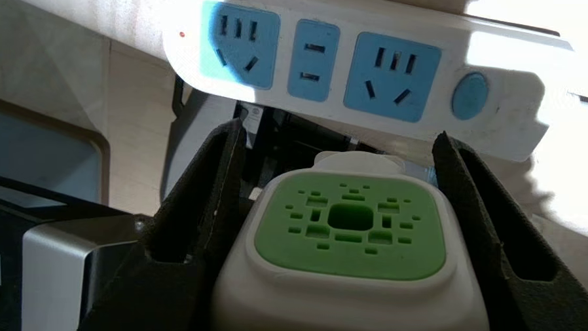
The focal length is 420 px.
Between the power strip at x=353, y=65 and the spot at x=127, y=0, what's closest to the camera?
power strip at x=353, y=65
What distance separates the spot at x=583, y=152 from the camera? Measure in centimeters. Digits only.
22.0
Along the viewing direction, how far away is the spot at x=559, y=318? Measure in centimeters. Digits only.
6.7
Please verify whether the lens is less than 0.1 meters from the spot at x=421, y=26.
No.
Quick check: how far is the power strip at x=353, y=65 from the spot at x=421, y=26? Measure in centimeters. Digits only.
3.4
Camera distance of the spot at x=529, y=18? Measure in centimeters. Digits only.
19.6
